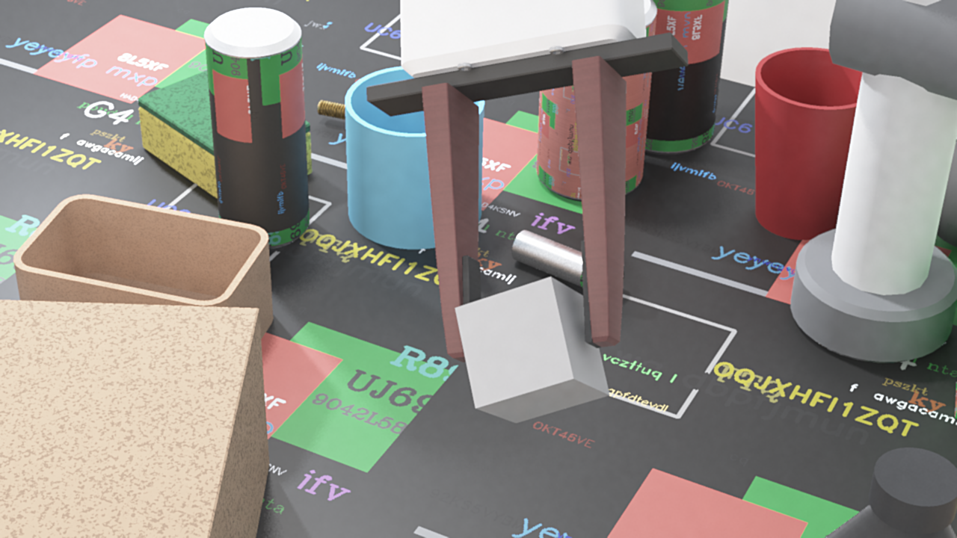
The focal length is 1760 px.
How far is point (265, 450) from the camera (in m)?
0.857
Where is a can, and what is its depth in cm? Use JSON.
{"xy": [259, 122], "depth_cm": 97.1}
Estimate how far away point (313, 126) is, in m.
1.140
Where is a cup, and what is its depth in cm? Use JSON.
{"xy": [802, 140], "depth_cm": 99.7}
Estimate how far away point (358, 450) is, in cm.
88.6
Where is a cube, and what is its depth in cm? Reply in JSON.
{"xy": [530, 352], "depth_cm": 56.9}
